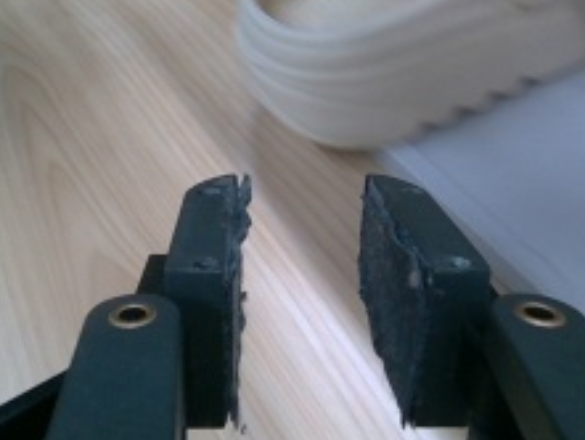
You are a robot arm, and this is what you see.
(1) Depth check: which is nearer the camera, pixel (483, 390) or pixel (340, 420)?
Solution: Pixel (483, 390).
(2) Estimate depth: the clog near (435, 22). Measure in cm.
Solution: Approximately 19.2cm.
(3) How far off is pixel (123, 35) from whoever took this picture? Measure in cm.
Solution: Approximately 30.8cm.
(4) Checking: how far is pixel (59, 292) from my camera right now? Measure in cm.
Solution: Approximately 22.0cm.
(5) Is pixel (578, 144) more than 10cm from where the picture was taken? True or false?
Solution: True.
